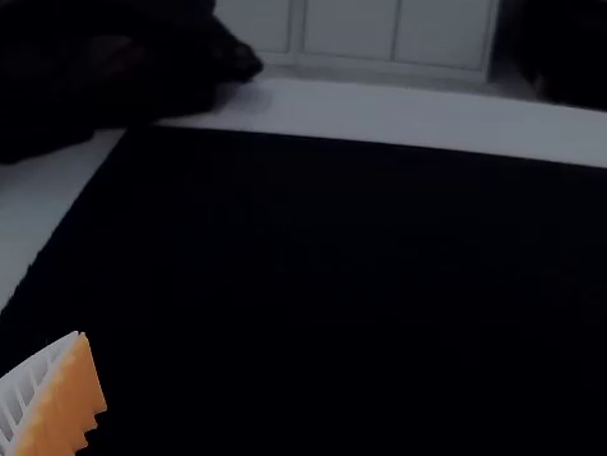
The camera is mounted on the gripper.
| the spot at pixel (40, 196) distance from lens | 0.70 m. |
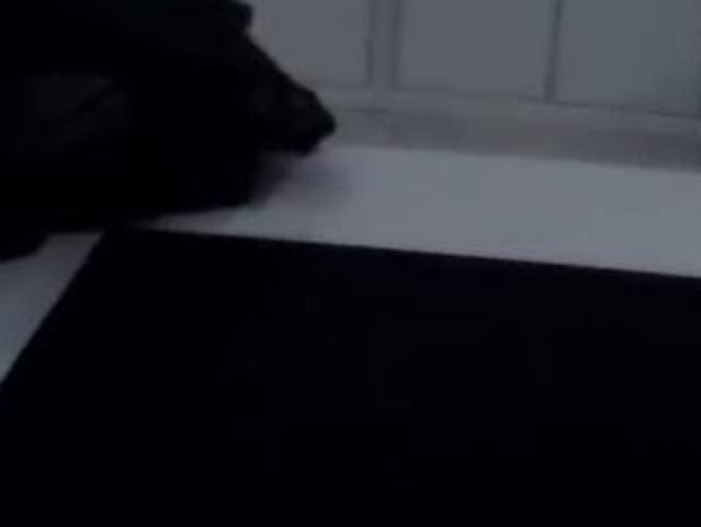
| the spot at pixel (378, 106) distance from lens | 3.59 m. |
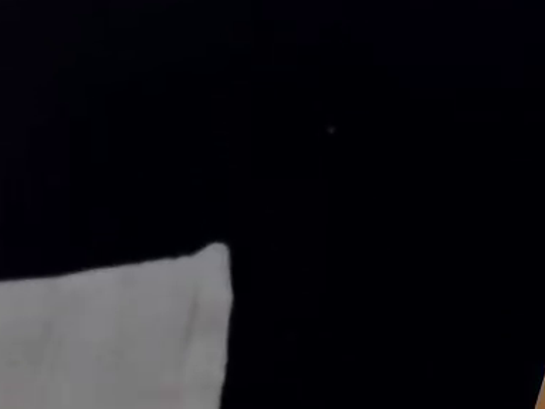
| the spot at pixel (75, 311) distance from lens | 0.36 m. |
